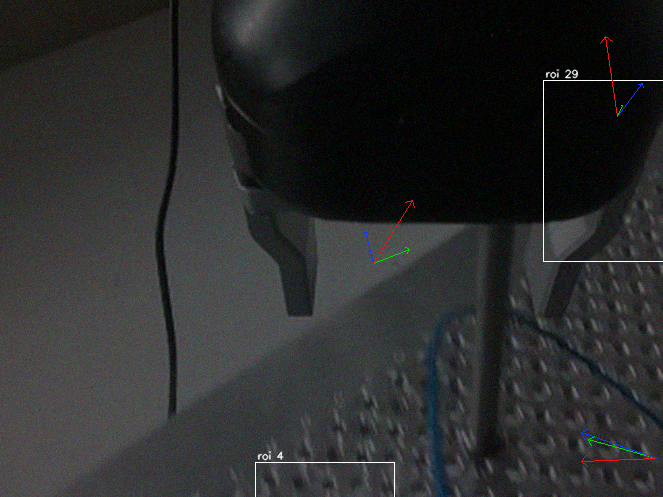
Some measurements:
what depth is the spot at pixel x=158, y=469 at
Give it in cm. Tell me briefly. Around 31.0 cm.
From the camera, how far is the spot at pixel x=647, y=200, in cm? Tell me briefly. 39.3 cm from the camera.
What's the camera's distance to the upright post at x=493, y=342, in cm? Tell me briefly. I'd say 23.5 cm.
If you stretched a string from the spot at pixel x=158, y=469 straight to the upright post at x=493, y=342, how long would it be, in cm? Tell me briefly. 17.8 cm or so.
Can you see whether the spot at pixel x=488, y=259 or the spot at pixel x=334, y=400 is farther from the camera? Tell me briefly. The spot at pixel x=334, y=400 lies farther out.
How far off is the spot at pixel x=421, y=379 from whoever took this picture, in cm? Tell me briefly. Looks like 32.4 cm.
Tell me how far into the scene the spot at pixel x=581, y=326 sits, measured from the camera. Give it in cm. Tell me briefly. It's 33.3 cm away.
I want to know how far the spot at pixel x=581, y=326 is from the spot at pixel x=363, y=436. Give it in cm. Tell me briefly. Straight line: 13.3 cm.
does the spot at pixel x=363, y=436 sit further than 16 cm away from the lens Yep
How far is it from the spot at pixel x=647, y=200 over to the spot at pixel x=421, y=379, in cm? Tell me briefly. Close to 19.8 cm.
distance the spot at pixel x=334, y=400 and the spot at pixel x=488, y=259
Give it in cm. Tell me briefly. 14.5 cm or so.
